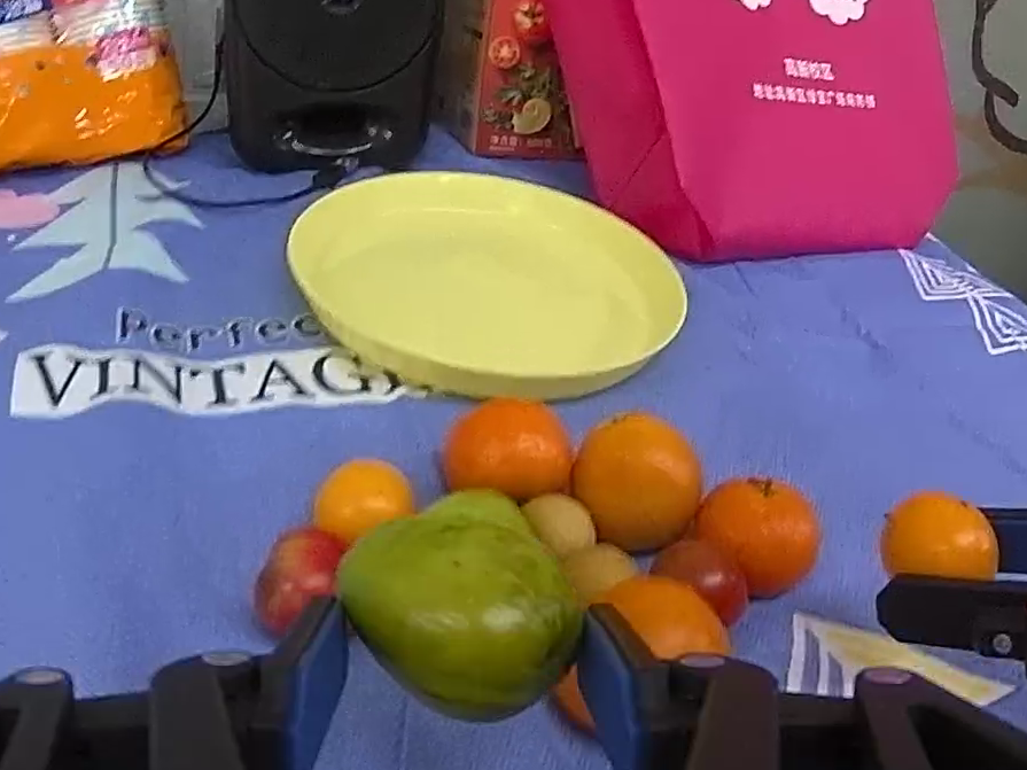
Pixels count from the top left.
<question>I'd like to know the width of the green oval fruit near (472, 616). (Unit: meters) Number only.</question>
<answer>0.040</answer>
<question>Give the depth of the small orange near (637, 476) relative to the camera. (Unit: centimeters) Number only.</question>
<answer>26.2</answer>
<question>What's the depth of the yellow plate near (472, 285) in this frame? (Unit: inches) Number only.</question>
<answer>15.7</answer>
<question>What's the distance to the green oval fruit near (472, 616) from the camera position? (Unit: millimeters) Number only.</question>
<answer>132</answer>
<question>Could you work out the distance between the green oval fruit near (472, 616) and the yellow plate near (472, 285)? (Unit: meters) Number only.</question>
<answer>0.283</answer>
